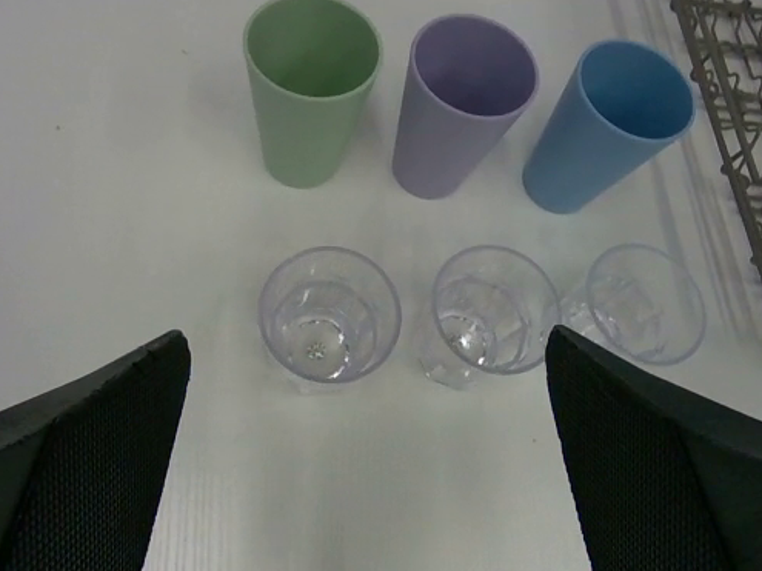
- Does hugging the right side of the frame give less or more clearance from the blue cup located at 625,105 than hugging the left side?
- less
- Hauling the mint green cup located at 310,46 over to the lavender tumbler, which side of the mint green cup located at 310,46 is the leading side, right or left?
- right
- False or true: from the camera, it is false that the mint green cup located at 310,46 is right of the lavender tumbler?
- true
